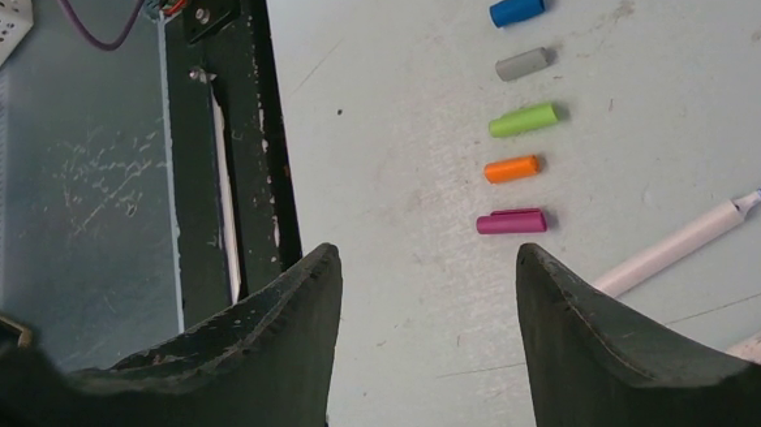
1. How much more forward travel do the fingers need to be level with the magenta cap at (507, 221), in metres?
Still 0.110 metres.
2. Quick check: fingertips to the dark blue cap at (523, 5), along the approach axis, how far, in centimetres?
It's 21.9 centimetres.
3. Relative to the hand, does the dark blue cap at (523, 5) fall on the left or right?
Right for the dark blue cap at (523, 5).
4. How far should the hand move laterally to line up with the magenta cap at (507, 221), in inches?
Around 1.8 inches right.
